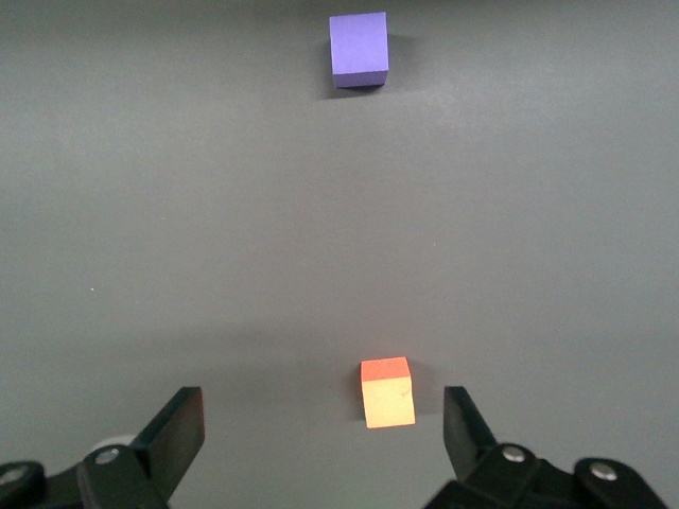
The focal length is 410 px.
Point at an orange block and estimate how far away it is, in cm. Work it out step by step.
Location: (385, 376)
Edge pixels: (384, 358), (390, 425)
Apparent span = √((390 − 384)² + (425 − 358)²) = 67 px
True span ≈ 8.3 cm
Distance from the camera = focal length × true span / apparent span = 410 × 8.3 / 67 = 50.8 cm
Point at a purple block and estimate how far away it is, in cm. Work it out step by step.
Location: (359, 48)
Edge pixels: (331, 52), (387, 48)
Apparent span = √((387 − 331)² + (52 − 48)²) = 56 px
True span ≈ 6.1 cm
Distance from the camera = focal length × true span / apparent span = 410 × 6.1 / 56 = 44.7 cm
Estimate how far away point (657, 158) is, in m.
0.504
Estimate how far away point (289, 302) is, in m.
0.548
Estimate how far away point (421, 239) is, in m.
0.529
